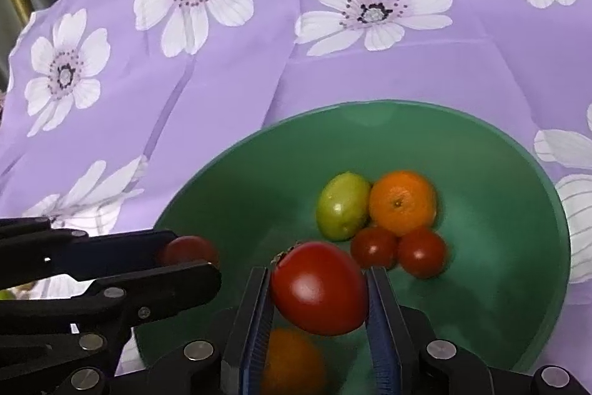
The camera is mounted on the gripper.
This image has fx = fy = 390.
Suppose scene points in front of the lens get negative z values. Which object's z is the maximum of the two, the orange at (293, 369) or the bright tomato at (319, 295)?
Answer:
the bright tomato
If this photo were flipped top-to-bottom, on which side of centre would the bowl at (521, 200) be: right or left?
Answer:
right
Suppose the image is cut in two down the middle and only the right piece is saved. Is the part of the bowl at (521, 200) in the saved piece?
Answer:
yes
